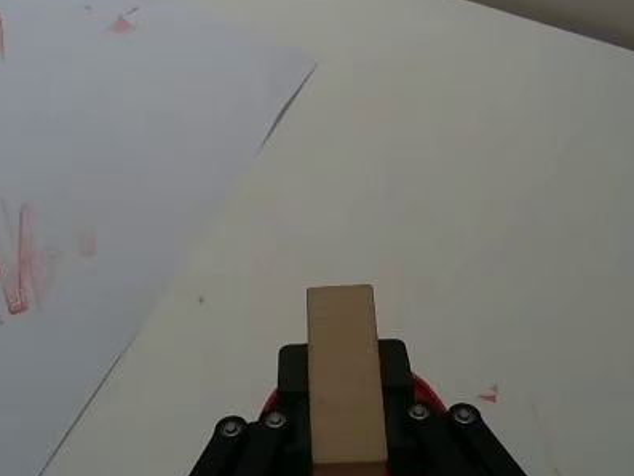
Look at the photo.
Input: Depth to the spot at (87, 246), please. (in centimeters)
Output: 23.9 cm
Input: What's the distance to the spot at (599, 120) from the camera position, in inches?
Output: 11.4 in
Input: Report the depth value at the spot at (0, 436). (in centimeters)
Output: 20.0 cm
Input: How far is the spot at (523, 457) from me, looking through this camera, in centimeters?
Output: 20.9 cm
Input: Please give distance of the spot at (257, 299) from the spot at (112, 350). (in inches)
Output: 2.1 in
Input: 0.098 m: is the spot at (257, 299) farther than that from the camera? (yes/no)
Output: yes
